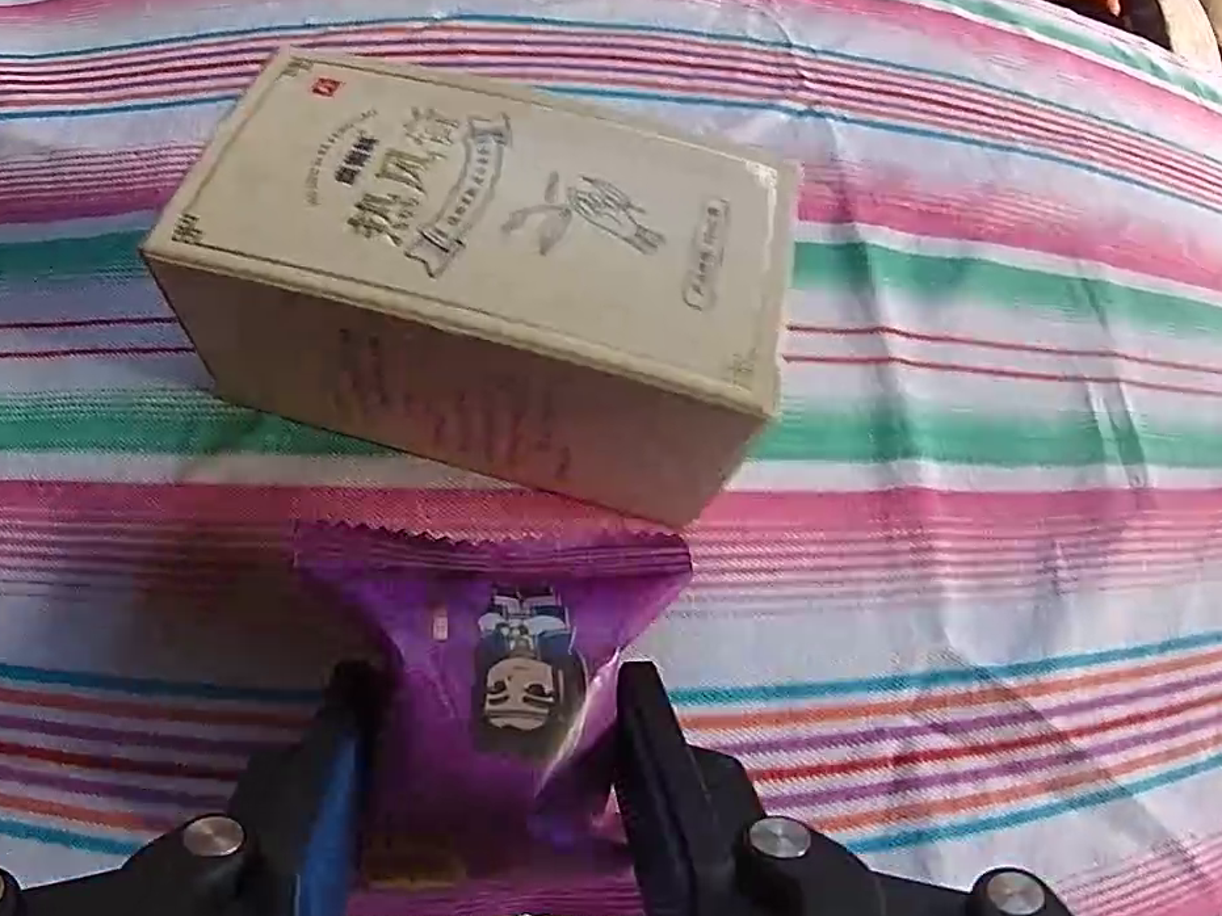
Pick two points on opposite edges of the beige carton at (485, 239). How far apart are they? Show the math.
Actual size ≈ 6.8 cm
Opposite edges: (422, 458), (529, 90)
Size in the image = √((529 - 422)² + (458 - 90)²) = 383 px
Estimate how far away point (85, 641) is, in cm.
13.4
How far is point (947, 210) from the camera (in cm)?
18.2
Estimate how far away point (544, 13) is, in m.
0.205
